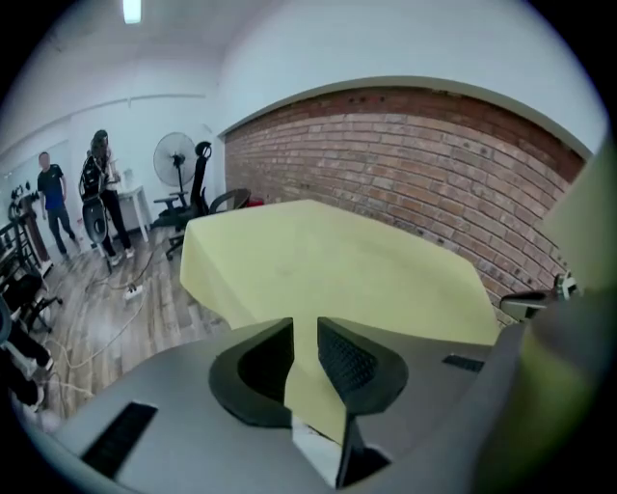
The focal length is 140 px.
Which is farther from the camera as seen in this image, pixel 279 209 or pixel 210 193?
pixel 210 193

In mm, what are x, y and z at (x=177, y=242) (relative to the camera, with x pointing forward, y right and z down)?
(1386, -1508, -64)

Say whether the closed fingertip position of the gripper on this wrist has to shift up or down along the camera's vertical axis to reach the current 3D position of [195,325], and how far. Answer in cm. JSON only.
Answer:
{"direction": "down", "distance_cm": 48.0}

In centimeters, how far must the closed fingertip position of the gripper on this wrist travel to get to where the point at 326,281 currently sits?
14.1

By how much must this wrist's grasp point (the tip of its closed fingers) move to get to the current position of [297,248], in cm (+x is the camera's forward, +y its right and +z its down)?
(22.3, -2.9, -5.3)

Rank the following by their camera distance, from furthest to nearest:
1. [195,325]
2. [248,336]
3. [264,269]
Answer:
[195,325] → [264,269] → [248,336]

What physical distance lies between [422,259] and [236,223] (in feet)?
1.87

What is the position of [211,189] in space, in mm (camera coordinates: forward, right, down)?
(2341, -1773, -1093)

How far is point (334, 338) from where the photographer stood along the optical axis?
88mm

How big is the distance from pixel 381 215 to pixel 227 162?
2.60m

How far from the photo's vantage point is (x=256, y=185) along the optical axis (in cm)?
161.6

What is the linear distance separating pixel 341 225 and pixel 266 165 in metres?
1.30

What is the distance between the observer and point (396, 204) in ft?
2.28

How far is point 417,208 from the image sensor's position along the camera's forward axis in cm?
62.5

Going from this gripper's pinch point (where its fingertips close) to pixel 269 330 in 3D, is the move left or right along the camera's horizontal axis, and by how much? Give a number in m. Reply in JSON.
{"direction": "left", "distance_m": 0.032}

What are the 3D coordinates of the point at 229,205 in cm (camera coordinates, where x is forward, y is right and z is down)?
(250.4, -144.0, -79.1)

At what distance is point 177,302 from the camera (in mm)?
900

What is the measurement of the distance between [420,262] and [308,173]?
98.2cm

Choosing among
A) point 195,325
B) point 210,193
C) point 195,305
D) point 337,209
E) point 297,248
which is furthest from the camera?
point 210,193

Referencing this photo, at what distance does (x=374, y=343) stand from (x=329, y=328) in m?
0.03

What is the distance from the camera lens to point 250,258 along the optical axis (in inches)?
11.15

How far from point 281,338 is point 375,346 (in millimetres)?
59

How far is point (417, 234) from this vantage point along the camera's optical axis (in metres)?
0.66

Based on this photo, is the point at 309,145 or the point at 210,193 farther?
the point at 210,193

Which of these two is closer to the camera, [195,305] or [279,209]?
[279,209]

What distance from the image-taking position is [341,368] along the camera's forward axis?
8.0 centimetres

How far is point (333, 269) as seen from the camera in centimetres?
27.8
